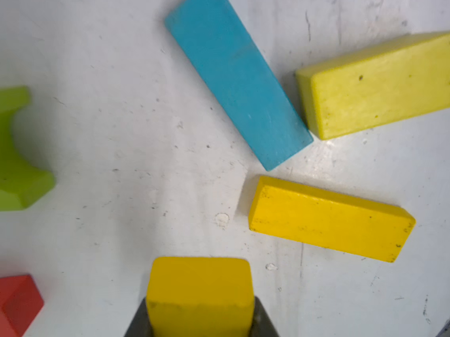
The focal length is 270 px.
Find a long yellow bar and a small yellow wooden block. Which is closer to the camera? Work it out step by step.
Long yellow bar: at (201, 297), depth ≈ 7.2 cm
Small yellow wooden block: at (295, 211), depth ≈ 15.1 cm
Depths: 7.2 < 15.1
Closer: long yellow bar
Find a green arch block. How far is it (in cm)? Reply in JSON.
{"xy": [8, 183], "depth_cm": 14.4}
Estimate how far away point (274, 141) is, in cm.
13.8
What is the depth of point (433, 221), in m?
0.165
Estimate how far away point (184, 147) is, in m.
0.157
